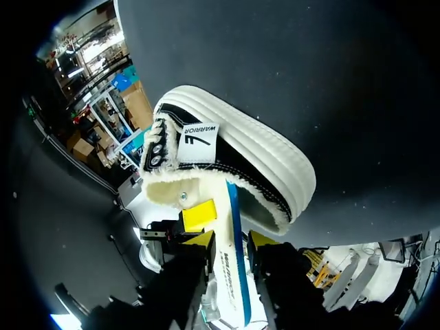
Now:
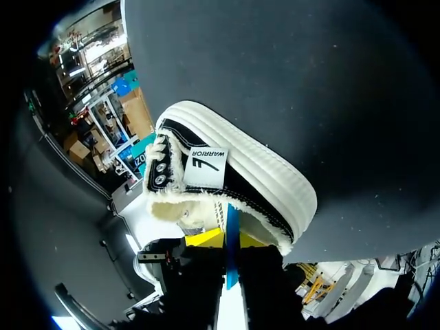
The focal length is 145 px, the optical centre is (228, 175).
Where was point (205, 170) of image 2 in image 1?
[197, 146]
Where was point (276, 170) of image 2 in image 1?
[271, 143]
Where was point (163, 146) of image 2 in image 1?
[160, 129]
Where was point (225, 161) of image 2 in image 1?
[216, 135]
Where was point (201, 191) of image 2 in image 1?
[193, 167]
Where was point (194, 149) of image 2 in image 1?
[186, 127]
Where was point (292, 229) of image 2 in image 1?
[289, 205]
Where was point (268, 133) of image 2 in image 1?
[261, 107]
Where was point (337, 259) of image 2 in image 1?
[340, 243]
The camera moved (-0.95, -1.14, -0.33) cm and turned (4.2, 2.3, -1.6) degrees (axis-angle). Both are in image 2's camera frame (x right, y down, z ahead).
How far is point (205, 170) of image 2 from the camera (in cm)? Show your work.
Same point in image 1: (197, 146)
Lens distortion: small
Corrected for the turn = (197, 146) rotated by (-4.2, -2.3, 1.6) degrees = (192, 156)
Disparity in y = 156 - 170 = -14 px
Pixels from centre = 156 - 175 = -19 px
Depth = (focal length · move down - pixels from centre · move ahead) / disparity = (145 · (-1.14) - (-19) · (-0.33)) / (-14) = (-165.3 - 6.27) / (-14) = -171.57 / (-14) = 12.3 cm
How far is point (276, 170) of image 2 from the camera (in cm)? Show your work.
Same point in image 1: (271, 143)
Lens distortion: small
Corrected for the turn = (271, 143) rotated by (-4.2, -2.3, 1.6) degrees = (265, 155)
Disparity in y = 155 - 170 = -15 px
Pixels from centre = 155 - 175 = -20 px
Depth = (focal length · move down - pixels from centre · move ahead) / disparity = (145 · (-1.14) - (-20) · (-0.33)) / (-15) = (-165.3 - 6.6) / (-15) = -171.9 / (-15) = 11.5 cm
